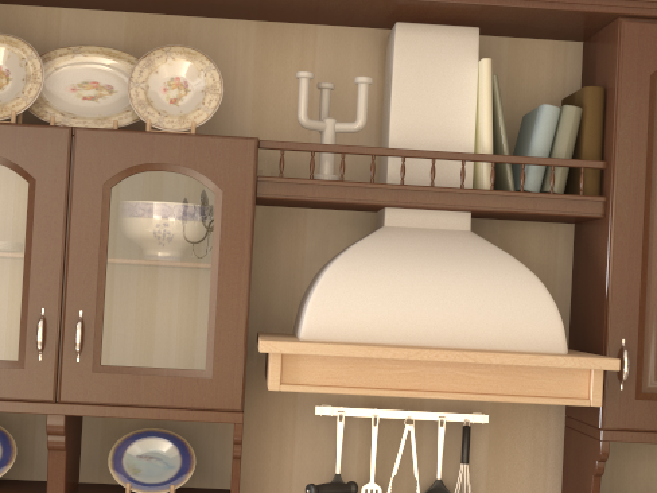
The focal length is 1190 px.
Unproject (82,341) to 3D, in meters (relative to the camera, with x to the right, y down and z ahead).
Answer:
(-0.53, 0.21, 2.57)

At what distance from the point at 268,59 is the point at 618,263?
3.18 feet

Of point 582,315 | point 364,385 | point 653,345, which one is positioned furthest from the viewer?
point 582,315

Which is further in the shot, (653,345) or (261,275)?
(261,275)

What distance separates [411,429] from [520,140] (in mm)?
745

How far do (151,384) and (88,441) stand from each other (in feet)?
1.27

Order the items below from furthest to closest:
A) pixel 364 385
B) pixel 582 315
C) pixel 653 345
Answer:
1. pixel 582 315
2. pixel 653 345
3. pixel 364 385

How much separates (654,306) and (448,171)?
55 cm

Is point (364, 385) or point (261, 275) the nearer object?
point (364, 385)

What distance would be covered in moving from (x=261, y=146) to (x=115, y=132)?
325 mm

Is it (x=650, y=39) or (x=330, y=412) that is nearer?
(x=650, y=39)

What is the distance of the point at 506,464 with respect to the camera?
2.94m

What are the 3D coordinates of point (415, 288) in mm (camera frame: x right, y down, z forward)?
(188, 92, 2594)

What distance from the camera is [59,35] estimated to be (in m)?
2.90

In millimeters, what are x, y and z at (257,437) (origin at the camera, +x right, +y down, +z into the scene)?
(-172, 463, 2897)

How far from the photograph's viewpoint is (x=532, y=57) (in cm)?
298

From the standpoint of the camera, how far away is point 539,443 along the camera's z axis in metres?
2.94

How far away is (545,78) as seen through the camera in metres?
2.98

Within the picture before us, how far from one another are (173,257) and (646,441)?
1.12 metres

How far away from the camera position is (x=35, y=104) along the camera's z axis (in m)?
2.73

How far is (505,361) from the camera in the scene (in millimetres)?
2482

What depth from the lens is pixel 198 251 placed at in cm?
261

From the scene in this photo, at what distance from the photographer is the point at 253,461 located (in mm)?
2895
